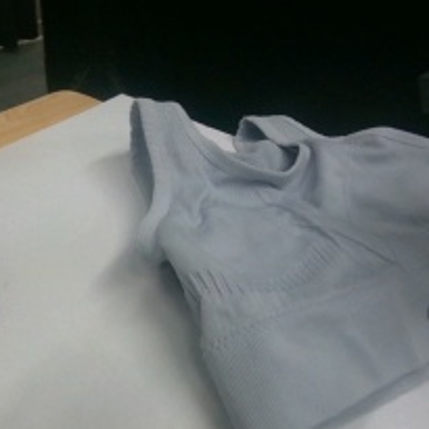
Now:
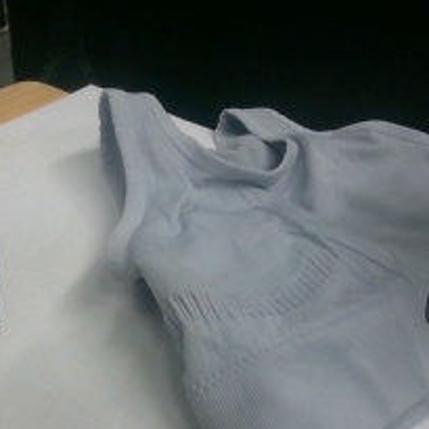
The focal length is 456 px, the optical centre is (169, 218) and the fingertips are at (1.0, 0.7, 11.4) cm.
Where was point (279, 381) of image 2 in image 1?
[281, 344]
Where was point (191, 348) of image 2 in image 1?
[207, 316]
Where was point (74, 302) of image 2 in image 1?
[107, 282]
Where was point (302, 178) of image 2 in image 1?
[313, 179]
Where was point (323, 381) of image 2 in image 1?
[319, 347]
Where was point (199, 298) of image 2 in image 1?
[215, 275]
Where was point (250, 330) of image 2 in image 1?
[257, 302]
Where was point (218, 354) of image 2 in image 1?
[229, 321]
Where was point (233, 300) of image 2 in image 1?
[244, 278]
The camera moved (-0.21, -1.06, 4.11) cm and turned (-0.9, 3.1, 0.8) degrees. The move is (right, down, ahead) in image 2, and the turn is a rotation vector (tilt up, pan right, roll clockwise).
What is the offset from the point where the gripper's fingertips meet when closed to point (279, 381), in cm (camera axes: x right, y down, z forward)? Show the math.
Same point in image 1: (281, 344)
Lens distortion: small
With the camera's turn undone = (281, 344) rotated by (0.9, -3.1, -0.8) degrees = (256, 334)
Shift in y = 334 - 381 = -47 px
Pixels from centre = 334 - 218 = 116 px
Depth = (focal length * move down - pixels from centre * move ahead) / shift = (456 * (-1.06) - 116 * 4.11) / (-47) = (-483.36 - 476.76) / (-47) = -960.12 / (-47) = 20.4 cm
Right of the camera = (x - centre x) * depth / focal length = (279 - 169) * 20.4 / 456 = 4.9 cm
Down from the camera = (y - centre y) * depth / focal length = (381 - 218) * 20.4 / 456 = 7.3 cm
From the fingertips = (right, down, depth) - fingertips = (4.9, 7.3, 20.4) - (1.0, 0.7, 11.4) = (3.9, 6.6, 9.0) cm
If I closed now, would that point be between the fingertips? no
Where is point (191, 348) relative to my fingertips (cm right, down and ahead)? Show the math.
Same point in image 1: (207, 316)
Lens distortion: small
With the camera's turn undone = (207, 316) rotated by (0.9, -3.1, -0.8) degrees = (183, 308)
Shift in y = 308 - 348 = -40 px
Pixels from centre = 308 - 218 = 90 px
Depth = (focal length * move down - pixels from centre * move ahead) / shift = (456 * (-1.06) - 90 * 4.11) / (-40) = (-483.36 - 369.9) / (-40) = -853.26 / (-40) = 21.3 cm
Right of the camera = (x - centre x) * depth / focal length = (191 - 169) * 21.3 / 456 = 1.0 cm
Down from the camera = (y - centre y) * depth / focal length = (348 - 218) * 21.3 / 456 = 6.1 cm
From the fingertips = (right, down, depth) - fingertips = (1.0, 6.1, 21.3) - (1.0, 0.7, 11.4) = (0.0, 5.4, 9.9) cm
If I closed now, would that point be between the fingertips? no
